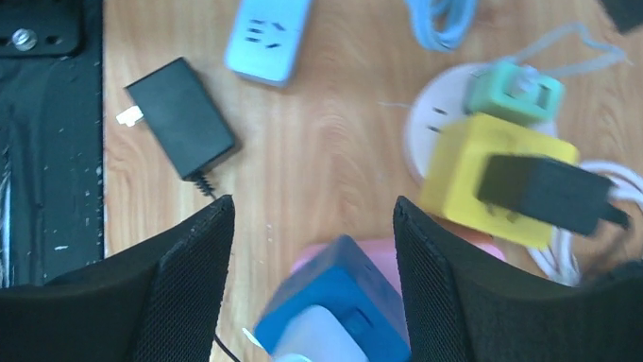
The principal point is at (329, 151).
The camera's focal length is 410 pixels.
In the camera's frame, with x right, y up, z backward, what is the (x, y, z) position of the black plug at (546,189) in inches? (3.4, -0.6, -6.4)
